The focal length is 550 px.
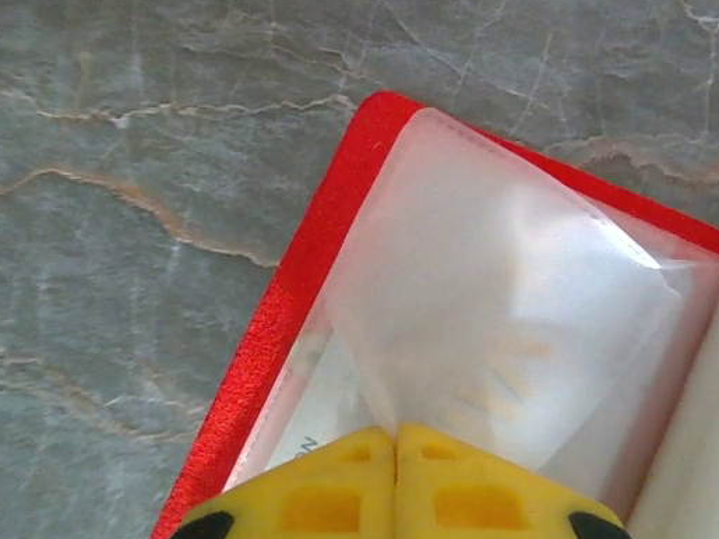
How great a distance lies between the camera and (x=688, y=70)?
0.101 metres

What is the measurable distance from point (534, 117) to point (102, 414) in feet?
0.350

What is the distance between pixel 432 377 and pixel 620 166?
54mm

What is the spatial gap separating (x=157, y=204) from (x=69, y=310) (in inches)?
1.16

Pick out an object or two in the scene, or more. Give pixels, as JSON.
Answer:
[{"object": "clear pocket leaf", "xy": [506, 296]}]

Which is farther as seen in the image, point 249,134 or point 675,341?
point 249,134

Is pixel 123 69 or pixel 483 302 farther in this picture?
pixel 123 69

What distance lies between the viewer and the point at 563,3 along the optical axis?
0.106 meters

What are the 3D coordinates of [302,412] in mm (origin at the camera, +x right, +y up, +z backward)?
(-11, -27, -106)

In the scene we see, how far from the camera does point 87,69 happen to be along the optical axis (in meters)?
0.126

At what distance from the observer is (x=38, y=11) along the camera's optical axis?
13.0 centimetres

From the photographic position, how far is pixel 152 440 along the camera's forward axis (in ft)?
0.375

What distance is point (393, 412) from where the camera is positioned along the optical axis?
99 mm

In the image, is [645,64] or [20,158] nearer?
[645,64]

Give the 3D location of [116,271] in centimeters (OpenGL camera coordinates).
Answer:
(-5.1, 0.0, -12.0)

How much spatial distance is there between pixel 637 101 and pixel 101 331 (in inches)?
4.69

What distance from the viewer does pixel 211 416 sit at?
0.112 m

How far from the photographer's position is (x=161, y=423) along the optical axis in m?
0.114
